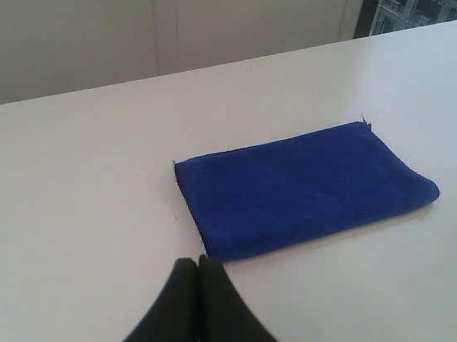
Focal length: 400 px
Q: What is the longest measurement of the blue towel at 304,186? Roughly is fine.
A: Around 28 centimeters, longest side.
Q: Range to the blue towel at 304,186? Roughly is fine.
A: Its depth is about 51 centimeters.
